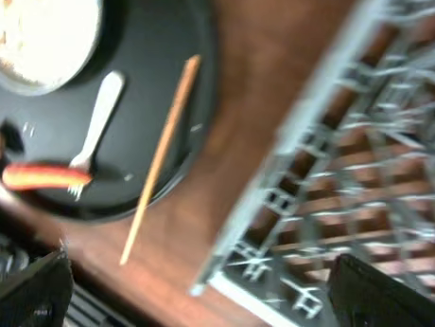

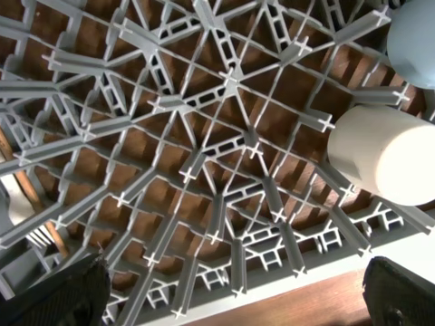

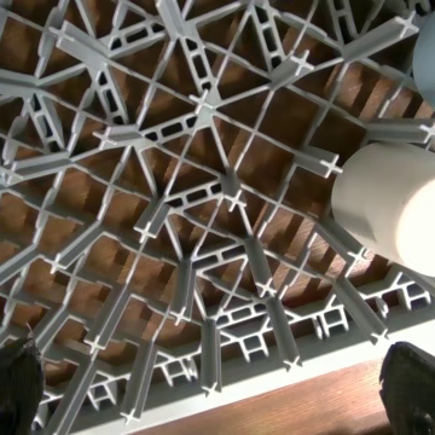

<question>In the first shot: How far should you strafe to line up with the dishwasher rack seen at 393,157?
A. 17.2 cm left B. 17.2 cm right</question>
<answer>B</answer>
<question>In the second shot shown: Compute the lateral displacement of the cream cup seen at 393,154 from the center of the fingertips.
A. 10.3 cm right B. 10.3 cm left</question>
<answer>A</answer>
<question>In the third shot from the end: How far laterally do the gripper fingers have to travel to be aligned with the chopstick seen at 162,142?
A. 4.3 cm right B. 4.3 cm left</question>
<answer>B</answer>
